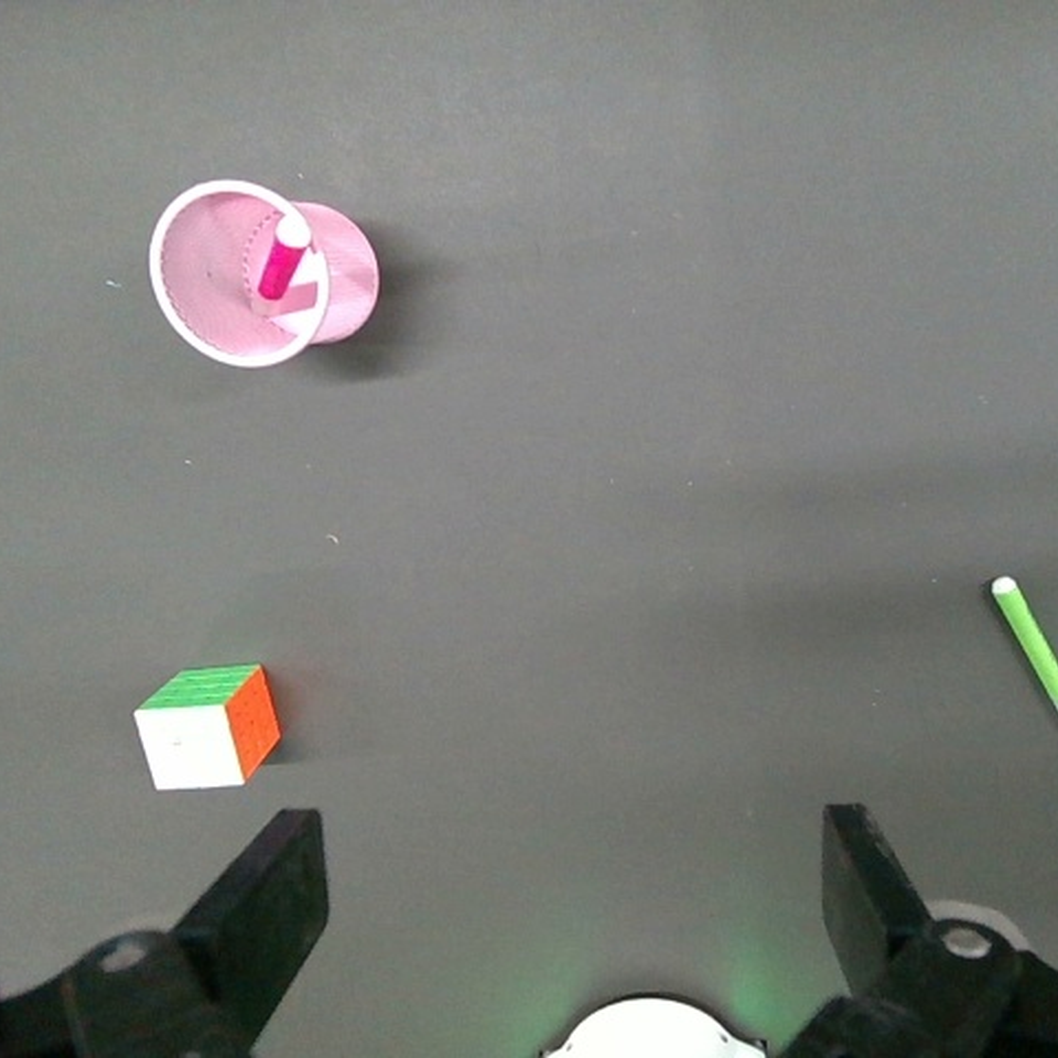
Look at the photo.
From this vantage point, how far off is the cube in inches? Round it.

Around 21 inches

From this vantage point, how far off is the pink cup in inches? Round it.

Around 18 inches

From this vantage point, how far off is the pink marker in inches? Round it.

Around 16 inches

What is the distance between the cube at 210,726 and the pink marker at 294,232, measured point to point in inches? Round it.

Around 12 inches

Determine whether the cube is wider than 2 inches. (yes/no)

Yes

